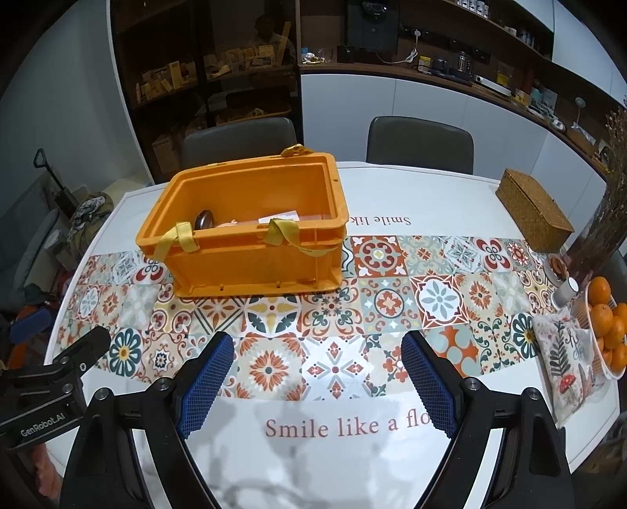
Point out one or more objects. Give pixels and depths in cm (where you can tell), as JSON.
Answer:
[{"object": "wicker box", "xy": [533, 212]}, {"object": "orange crate", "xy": [251, 259], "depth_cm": 31.7}, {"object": "yellow straps", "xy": [184, 239], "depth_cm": 26.1}, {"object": "dark round tin", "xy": [205, 219], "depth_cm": 41.3}, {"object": "tiled table", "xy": [392, 298], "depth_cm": 37.7}]

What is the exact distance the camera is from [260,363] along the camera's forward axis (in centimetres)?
31.6

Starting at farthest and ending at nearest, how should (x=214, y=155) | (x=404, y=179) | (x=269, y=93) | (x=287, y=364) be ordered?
(x=269, y=93) → (x=214, y=155) → (x=404, y=179) → (x=287, y=364)

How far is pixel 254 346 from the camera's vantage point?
0.331 metres

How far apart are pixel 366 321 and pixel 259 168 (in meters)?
0.306

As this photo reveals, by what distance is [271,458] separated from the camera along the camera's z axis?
9.27 inches

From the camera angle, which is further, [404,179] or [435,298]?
[404,179]

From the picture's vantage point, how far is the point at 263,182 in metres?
0.405

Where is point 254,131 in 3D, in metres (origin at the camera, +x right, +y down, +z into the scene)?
(-0.190, -0.418, 0.627)

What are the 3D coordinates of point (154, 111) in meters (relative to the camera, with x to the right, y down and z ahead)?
(-0.879, -0.861, 0.871)

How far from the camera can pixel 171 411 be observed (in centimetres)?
6.1

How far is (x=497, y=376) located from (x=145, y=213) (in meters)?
0.886

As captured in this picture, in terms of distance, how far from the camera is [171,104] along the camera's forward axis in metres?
0.987

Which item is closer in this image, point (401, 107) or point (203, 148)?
point (203, 148)

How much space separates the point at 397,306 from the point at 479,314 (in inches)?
6.21

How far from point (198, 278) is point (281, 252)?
0.515 ft

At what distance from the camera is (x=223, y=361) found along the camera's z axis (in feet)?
0.335

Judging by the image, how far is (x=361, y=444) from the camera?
24.6 centimetres
